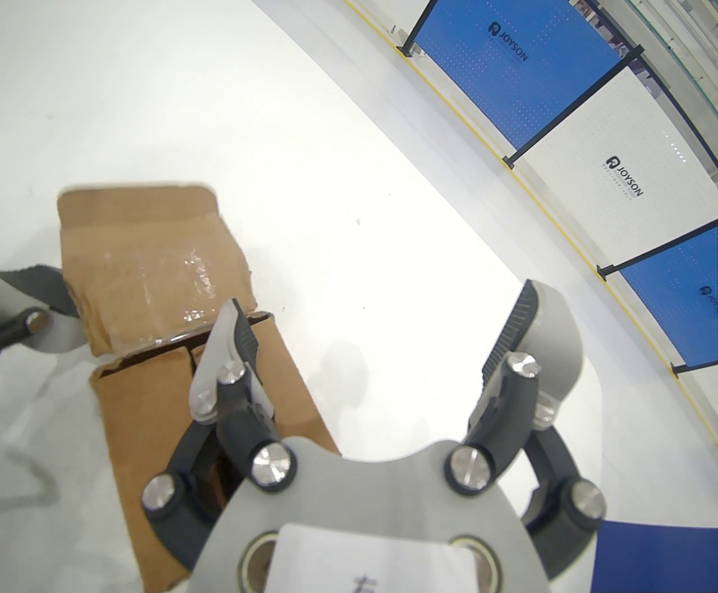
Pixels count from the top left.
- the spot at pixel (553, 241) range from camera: 2.49 m.
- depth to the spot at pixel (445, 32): 2.33 m.
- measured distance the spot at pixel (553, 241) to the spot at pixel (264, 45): 2.80 m.
